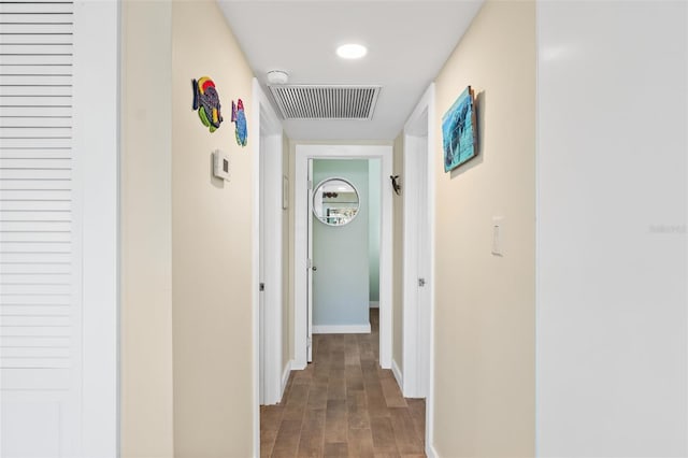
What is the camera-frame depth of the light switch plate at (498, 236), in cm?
136.8
